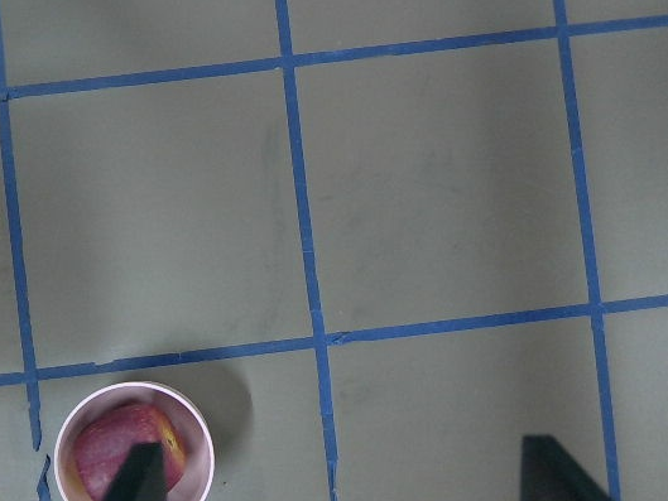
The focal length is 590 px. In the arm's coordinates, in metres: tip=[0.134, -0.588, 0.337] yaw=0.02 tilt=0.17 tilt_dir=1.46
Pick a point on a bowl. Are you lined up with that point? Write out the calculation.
Bowl: pixel (200, 443)
Spot straight below the gripper: (306, 336)
Error right in the image ≈ -0.090 m
Error up in the image ≈ -0.085 m
Image right, in the arm's axes = (cos(yaw), sin(yaw)) = (cos(0.02), sin(0.02)) = (1.000, 0.020)
Image up, in the arm's axes = (-sin(yaw), cos(yaw)) = (-0.020, 1.000)
Move = error right * image right + error up * image up = -0.090 * (1.000, 0.020) + (-0.085) * (-0.020, 1.000) = (-0.088, -0.087) m
New position = tip + move = (0.134, -0.588) + (-0.088, -0.087) = (0.046, -0.675) m
Distance to move = sqrt((-0.088)^2 + (-0.087)^2) = 0.124 m
Lined up (within 0.02 m)? 0.124 >= 0.02, so no
